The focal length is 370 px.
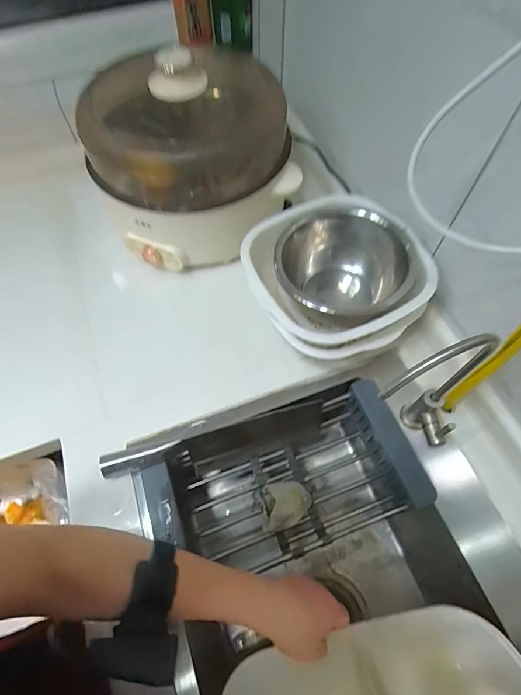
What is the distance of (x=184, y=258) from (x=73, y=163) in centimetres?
35.7

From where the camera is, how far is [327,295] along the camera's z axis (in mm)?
646

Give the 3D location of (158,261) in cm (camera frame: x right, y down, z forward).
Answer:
(-18.4, -15.4, 66.6)

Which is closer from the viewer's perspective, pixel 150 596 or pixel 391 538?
pixel 150 596

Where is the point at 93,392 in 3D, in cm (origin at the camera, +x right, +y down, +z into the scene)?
(-45.7, 12.4, 100.9)

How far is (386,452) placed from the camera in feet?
1.823

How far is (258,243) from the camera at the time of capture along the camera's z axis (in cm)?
56.8

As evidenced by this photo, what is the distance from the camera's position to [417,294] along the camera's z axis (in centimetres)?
49.1

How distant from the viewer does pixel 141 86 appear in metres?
0.657

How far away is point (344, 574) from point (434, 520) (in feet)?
0.635

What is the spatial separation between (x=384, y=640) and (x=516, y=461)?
0.287 metres

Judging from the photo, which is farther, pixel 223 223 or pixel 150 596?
pixel 223 223

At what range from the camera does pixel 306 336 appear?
1.632 ft

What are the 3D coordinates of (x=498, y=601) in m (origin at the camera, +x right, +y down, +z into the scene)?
(0.382, 0.407, 0.592)

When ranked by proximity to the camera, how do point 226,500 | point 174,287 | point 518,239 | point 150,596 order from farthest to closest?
1. point 174,287
2. point 226,500
3. point 518,239
4. point 150,596

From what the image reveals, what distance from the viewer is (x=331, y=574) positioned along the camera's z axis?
24.73 inches

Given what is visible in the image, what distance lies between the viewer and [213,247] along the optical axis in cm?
64.5

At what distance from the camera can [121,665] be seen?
0.302 metres

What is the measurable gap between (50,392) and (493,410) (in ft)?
3.274

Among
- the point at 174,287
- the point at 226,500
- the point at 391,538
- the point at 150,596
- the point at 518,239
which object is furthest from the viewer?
the point at 174,287

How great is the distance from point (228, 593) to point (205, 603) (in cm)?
2.2

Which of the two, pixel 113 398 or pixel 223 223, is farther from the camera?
pixel 113 398

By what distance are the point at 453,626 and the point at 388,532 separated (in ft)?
0.749
